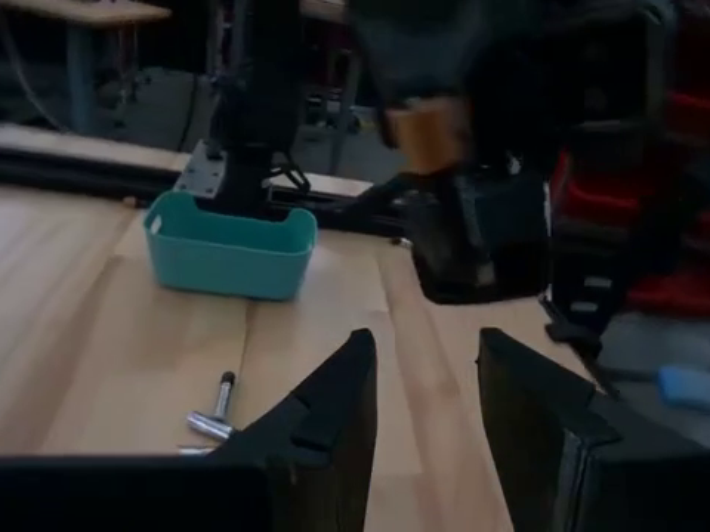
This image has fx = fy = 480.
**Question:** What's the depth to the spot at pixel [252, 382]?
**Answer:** Its depth is about 37.1 cm.

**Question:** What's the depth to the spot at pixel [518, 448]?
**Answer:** Its depth is about 7.9 cm.

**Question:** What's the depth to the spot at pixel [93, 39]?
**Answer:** Its depth is about 235.1 cm.

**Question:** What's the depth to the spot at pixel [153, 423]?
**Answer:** Its depth is about 32.4 cm.

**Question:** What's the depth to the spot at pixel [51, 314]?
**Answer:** Its depth is about 39.4 cm.

